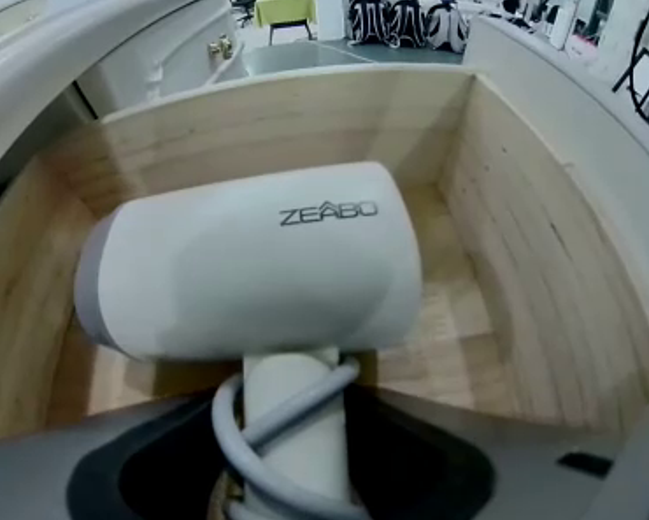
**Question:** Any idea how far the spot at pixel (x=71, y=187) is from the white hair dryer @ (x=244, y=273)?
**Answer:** roughly 159 mm

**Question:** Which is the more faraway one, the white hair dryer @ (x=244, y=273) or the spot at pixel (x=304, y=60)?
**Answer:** the spot at pixel (x=304, y=60)

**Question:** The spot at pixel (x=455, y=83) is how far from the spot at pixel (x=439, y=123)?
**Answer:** roughly 24 mm

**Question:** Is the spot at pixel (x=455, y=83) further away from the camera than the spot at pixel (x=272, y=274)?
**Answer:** yes

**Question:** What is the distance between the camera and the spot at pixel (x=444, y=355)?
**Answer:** roughly 128 mm

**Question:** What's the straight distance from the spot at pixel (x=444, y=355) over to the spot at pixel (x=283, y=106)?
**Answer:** roughly 147 mm

